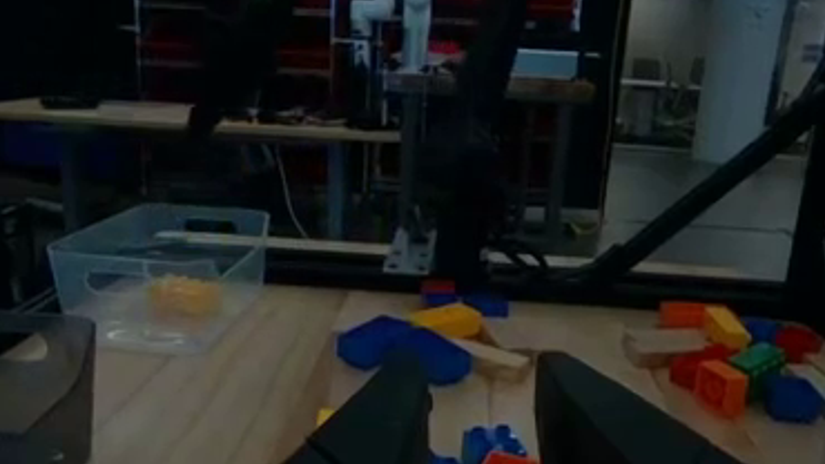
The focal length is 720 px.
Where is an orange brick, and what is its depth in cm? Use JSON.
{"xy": [723, 382], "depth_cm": 54.9}
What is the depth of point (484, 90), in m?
0.735
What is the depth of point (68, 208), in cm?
337.9
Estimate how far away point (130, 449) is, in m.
0.459
